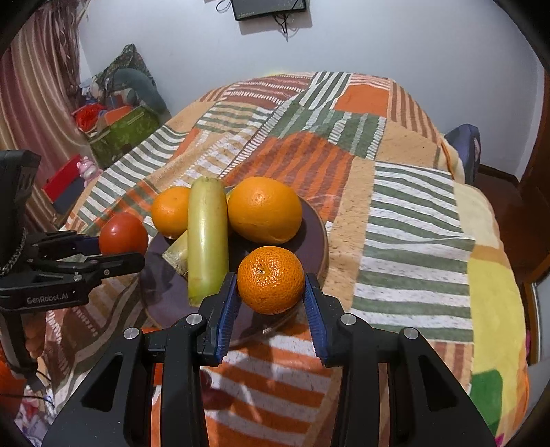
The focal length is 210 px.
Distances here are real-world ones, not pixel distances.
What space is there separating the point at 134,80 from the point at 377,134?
62.89 inches

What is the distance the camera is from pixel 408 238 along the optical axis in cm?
17.8

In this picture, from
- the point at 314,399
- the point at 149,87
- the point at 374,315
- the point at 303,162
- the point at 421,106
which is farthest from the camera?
the point at 149,87

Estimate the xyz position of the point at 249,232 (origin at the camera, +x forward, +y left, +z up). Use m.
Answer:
(0.172, 0.016, -0.004)

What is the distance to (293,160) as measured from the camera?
307mm

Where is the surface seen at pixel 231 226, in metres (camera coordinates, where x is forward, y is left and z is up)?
(0.187, 0.034, 0.001)

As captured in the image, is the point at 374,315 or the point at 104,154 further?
the point at 104,154

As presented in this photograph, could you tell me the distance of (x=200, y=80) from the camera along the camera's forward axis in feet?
3.697

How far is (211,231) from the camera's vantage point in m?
0.157

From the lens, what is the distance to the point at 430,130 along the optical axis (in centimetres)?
31.7

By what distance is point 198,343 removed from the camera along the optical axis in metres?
0.067

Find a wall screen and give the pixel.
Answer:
[270,8]

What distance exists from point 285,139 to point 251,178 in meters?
0.170

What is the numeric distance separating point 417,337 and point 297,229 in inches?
5.37

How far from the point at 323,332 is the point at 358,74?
0.703 m

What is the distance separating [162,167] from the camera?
0.331 metres

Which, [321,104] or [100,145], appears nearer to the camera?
[321,104]

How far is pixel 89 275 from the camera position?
4.10 inches
